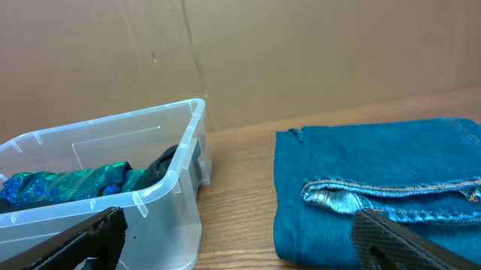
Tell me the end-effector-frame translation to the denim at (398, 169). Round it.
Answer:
Right 0.20 metres / down 0.10 metres / forward 0.19 metres.
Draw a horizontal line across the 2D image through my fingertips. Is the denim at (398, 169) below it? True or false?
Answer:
False.
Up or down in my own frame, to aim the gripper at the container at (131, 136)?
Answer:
Down.
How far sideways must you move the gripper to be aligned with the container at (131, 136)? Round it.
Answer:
Left 0.21 metres.
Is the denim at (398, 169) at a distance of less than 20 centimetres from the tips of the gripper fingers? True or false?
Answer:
False.
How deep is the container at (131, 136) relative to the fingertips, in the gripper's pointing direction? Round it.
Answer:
0.36 metres.
